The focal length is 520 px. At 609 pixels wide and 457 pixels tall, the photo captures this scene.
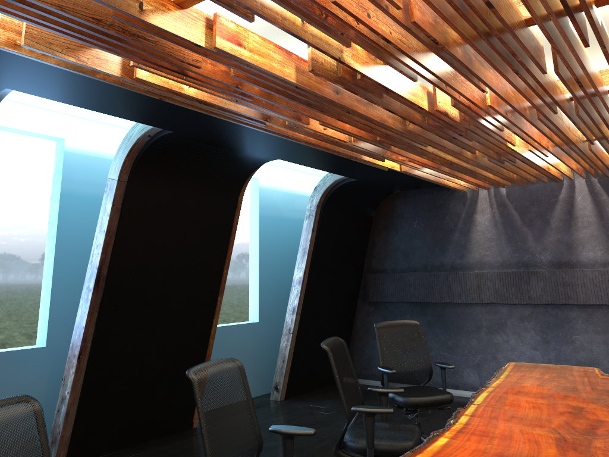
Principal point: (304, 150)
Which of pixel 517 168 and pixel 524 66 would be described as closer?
pixel 524 66

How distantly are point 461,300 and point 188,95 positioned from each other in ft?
19.2

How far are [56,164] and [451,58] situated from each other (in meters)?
4.74

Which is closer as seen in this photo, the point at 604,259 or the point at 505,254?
the point at 604,259

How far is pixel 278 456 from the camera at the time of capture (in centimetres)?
510

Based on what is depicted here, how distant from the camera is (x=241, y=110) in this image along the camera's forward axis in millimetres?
3937

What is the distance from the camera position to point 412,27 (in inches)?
105

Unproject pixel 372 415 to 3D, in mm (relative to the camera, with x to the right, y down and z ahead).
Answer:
(468, 1838, 3614)

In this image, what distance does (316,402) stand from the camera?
7285mm

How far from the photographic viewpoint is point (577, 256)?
6956 millimetres

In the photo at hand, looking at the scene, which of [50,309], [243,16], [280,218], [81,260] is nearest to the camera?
[243,16]

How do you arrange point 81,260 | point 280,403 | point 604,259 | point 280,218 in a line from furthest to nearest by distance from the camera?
point 280,218, point 280,403, point 604,259, point 81,260

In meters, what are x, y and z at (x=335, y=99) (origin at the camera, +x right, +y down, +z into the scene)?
(0.22, -0.36, 3.70)

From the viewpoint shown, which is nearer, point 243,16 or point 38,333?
point 243,16

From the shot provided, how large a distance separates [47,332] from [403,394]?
3692mm

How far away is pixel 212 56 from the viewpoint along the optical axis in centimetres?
297

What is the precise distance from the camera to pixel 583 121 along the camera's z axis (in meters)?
4.32

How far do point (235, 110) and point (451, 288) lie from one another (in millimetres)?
5390

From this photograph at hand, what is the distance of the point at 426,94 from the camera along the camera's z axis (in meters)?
3.98

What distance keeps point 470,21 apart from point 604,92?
1933mm

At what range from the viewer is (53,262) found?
5618mm

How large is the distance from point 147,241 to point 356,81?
10.1ft

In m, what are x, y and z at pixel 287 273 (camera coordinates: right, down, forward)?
(-0.28, 2.06, 8.73)
